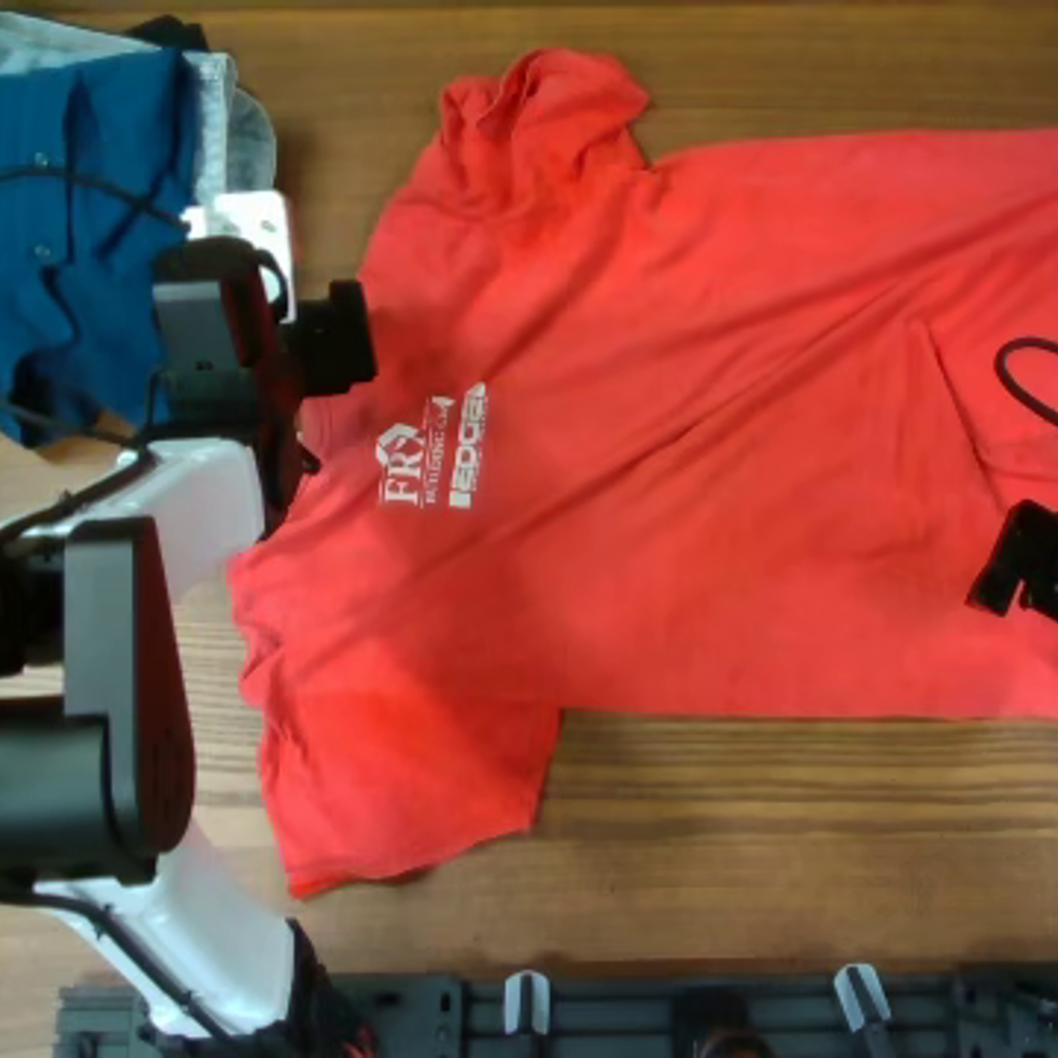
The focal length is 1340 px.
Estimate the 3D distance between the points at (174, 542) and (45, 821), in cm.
14.6
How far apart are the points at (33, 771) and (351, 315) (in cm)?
45.9
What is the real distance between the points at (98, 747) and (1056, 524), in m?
0.508
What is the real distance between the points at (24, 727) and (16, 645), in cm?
5.4
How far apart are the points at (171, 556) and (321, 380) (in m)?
0.310
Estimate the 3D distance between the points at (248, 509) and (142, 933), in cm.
21.2
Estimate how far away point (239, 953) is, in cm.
63.4
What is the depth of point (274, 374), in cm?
78.7
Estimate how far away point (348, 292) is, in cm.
86.4
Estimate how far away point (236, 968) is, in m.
0.630
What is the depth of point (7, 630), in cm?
52.0
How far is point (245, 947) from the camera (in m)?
0.642
